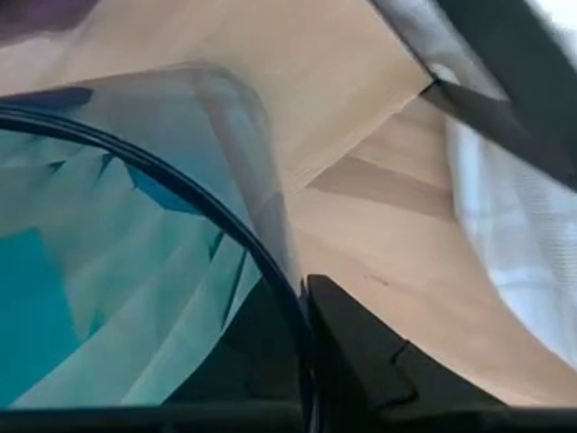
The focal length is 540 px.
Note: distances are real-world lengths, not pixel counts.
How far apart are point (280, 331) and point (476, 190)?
0.201m

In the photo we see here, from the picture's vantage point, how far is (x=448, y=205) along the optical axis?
279mm

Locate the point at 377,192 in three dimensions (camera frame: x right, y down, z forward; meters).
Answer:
(0.046, -0.013, 0.278)

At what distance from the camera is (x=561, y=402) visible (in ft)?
1.064

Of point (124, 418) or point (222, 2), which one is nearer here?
point (124, 418)

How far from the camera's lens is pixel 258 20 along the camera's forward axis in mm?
217

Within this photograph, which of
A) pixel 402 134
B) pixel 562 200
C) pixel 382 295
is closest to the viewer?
pixel 562 200

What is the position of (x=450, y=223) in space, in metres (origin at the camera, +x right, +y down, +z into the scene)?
(0.085, 0.004, 0.285)

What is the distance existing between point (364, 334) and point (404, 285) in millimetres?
236

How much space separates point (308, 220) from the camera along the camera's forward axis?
289 millimetres

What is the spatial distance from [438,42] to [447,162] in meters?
0.073

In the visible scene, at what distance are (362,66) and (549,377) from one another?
223 millimetres

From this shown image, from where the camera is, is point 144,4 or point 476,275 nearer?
point 144,4

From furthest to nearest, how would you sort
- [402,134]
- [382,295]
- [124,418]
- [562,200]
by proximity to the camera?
[382,295] > [402,134] > [562,200] > [124,418]

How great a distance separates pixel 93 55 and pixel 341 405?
21.2 cm

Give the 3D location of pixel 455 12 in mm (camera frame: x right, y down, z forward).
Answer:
(25, -31, 82)

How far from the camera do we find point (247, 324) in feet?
0.262

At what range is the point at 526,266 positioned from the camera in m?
0.251

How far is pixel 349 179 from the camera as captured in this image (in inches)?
10.89

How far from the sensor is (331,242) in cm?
29.5

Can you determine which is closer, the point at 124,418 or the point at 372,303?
the point at 124,418

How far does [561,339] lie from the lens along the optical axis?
241 millimetres

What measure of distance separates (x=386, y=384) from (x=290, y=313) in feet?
0.076
